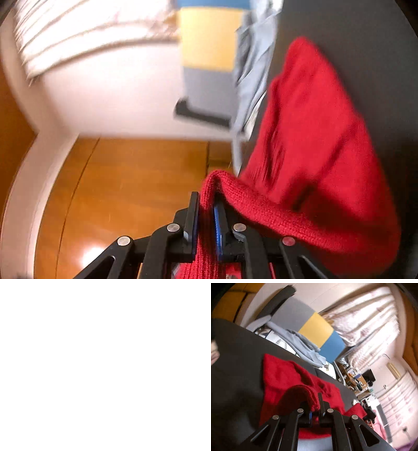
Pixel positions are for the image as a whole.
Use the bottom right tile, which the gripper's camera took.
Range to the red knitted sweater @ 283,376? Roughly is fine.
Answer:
0.29 m
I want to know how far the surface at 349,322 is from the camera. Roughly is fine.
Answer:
0.98 m
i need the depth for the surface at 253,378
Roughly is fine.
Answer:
0.20 m
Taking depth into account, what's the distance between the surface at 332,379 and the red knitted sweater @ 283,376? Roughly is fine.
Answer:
0.51 m
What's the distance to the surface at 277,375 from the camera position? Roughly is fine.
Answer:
0.27 m
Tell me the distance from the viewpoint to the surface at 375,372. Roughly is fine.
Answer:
2.24 m
